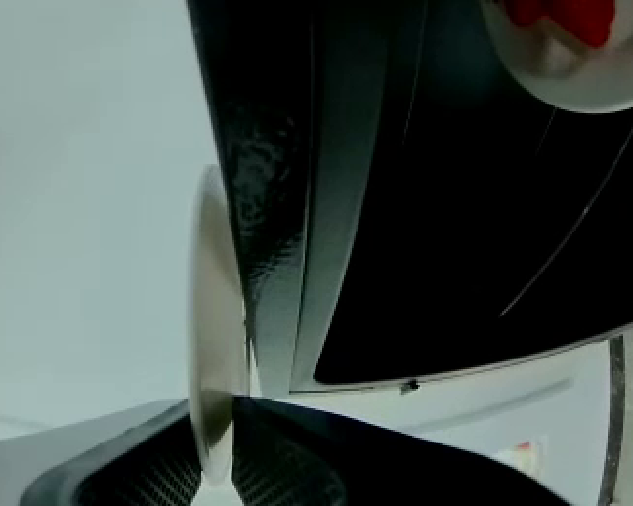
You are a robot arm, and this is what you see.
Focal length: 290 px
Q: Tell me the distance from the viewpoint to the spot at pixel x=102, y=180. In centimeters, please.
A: 59.8cm
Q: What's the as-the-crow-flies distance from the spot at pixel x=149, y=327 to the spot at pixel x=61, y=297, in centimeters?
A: 25.6cm
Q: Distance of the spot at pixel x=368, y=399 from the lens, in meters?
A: 0.583m
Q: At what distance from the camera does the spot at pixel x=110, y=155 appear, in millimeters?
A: 612mm
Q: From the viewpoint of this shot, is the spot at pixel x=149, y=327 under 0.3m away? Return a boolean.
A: false
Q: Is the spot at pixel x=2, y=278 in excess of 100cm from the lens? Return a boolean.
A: false
